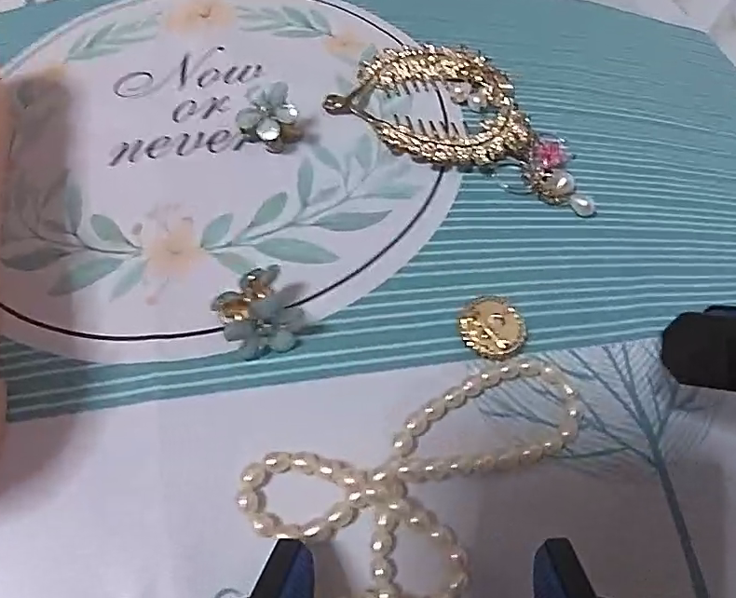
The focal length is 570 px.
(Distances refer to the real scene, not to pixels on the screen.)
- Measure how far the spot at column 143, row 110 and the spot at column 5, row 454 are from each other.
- 13.0cm
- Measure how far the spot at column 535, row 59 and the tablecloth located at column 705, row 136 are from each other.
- 9.5cm
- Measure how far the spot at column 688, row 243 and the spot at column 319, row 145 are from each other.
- 14.5cm
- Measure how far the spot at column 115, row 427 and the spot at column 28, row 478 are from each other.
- 2.8cm
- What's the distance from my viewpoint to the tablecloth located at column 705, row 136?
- 24.7cm
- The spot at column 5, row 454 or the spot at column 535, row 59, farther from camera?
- the spot at column 535, row 59
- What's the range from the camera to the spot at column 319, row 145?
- 19.4cm
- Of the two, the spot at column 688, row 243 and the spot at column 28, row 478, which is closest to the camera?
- the spot at column 28, row 478
